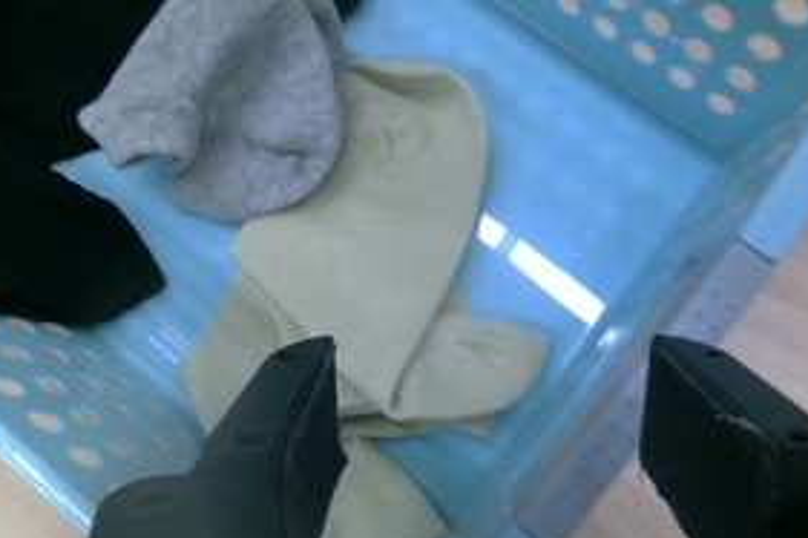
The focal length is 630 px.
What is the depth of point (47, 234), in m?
0.22
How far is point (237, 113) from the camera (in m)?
0.22
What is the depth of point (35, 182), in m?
0.23
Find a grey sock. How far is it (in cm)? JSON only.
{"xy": [219, 99], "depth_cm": 21.1}
